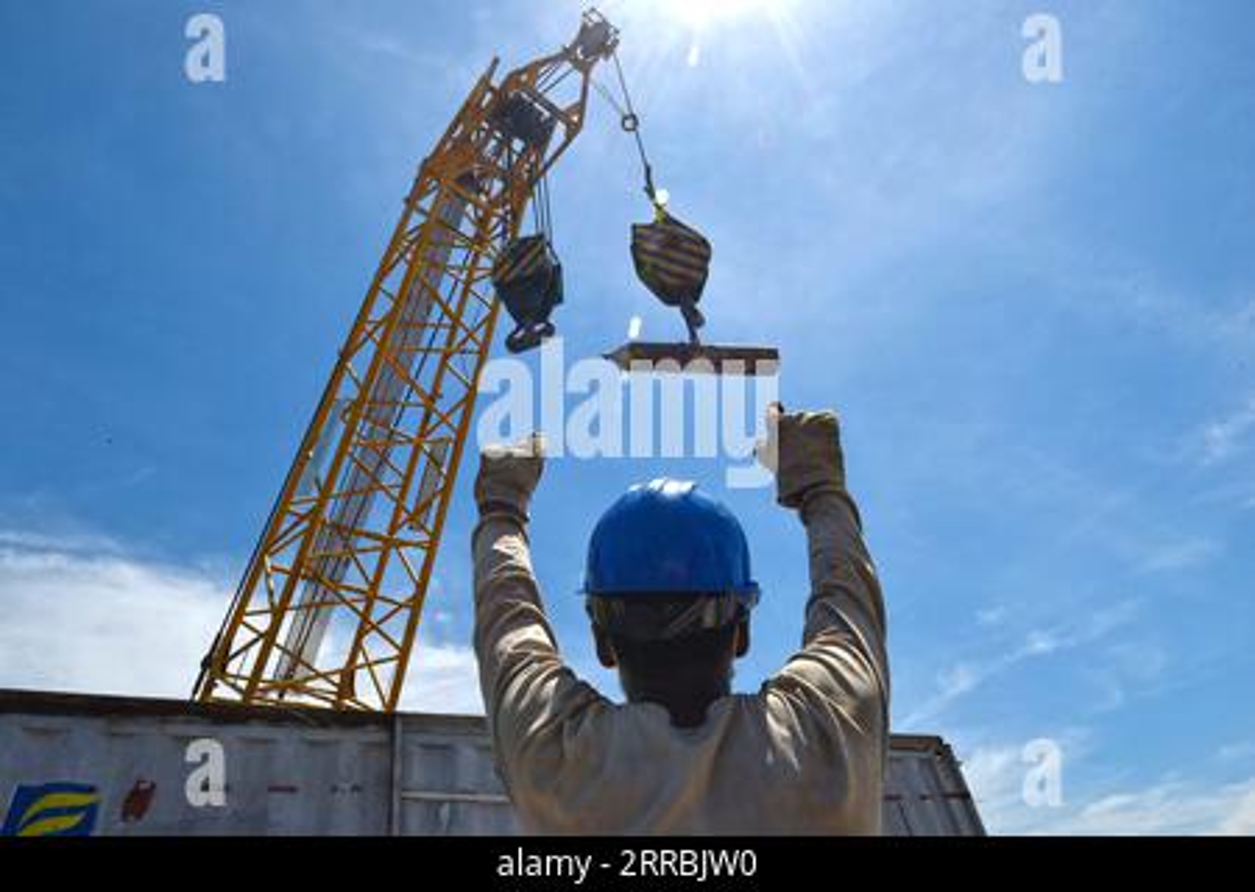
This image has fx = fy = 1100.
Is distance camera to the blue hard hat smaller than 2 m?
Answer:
yes
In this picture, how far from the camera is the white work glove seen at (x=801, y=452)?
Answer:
1.70 m
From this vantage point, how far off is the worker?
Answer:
1.41 m
